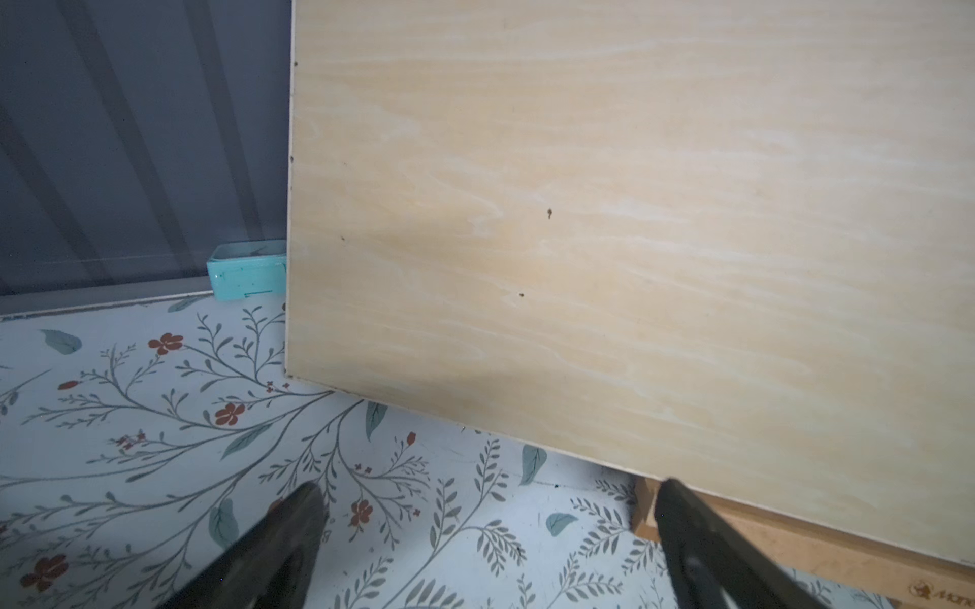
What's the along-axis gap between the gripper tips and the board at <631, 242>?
The board at <631, 242>: 10.7 cm.
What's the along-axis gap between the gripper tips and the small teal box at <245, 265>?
The small teal box: 18.9 cm.
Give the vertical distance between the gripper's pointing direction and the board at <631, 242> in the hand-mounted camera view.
3.5 cm up in the wrist view.
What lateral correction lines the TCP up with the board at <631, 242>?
About 7.4 cm right, I think.
